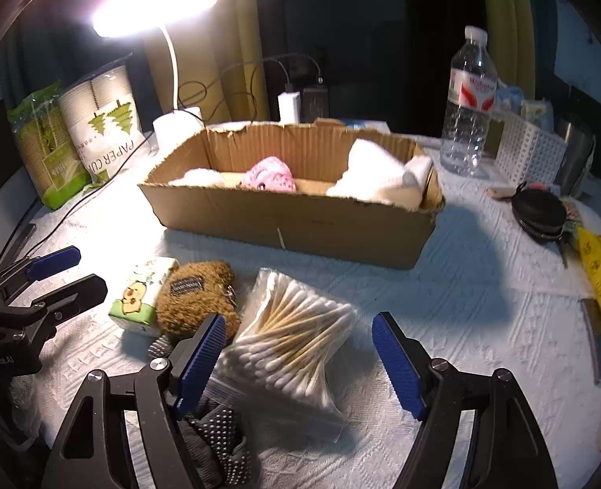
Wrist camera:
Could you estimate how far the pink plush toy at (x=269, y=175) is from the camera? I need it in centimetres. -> 24
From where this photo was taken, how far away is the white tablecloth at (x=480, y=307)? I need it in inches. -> 6
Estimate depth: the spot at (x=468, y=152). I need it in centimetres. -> 27
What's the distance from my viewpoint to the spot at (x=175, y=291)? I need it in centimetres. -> 15
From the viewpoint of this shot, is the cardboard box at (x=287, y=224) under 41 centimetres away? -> yes
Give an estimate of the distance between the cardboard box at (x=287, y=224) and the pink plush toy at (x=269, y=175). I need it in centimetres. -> 8
